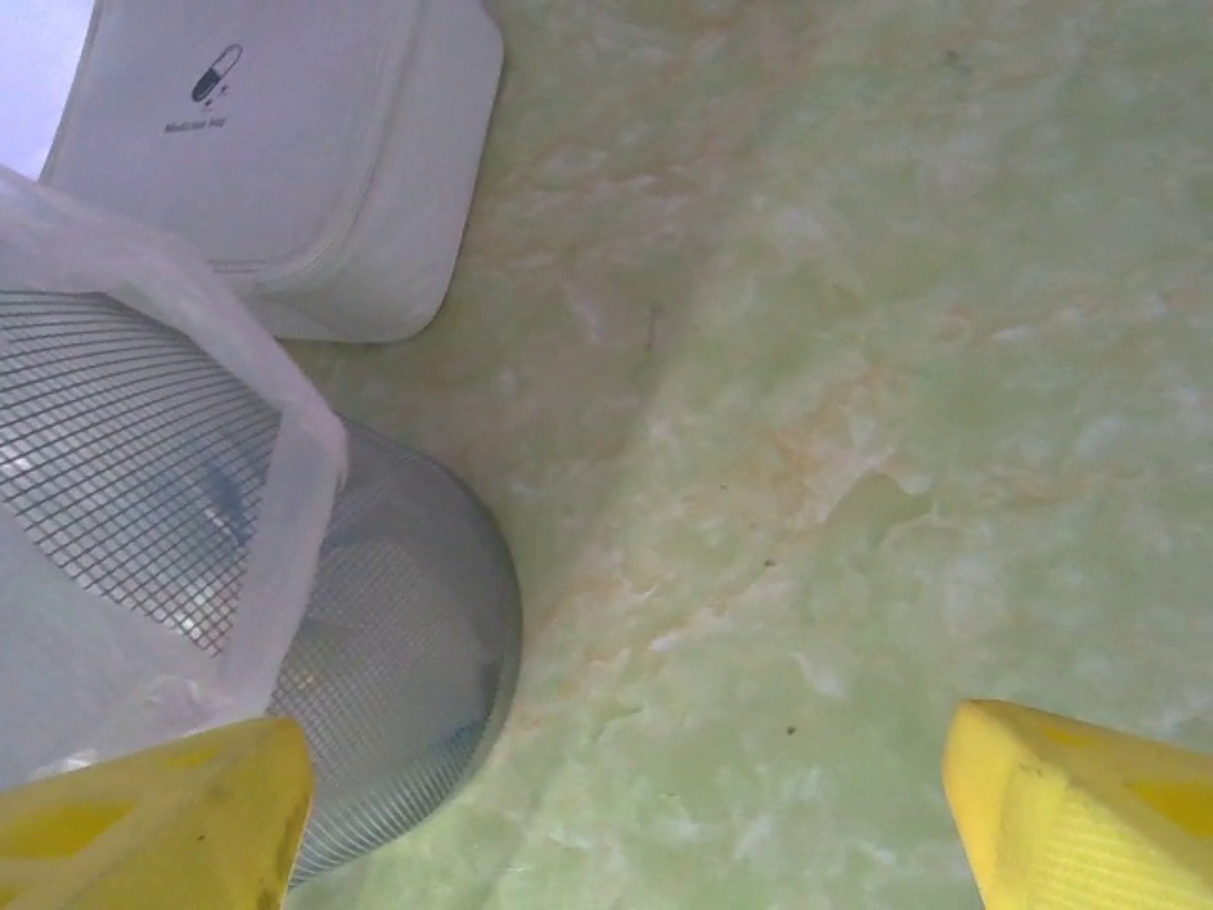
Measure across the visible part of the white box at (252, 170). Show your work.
Physical size ~ 27.0 cm
Edges: (44, 170), (476, 170)
Size in pixels = 476 - 44 = 432 px
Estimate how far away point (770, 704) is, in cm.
32.2
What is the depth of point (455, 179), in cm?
42.2
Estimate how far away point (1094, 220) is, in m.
0.32
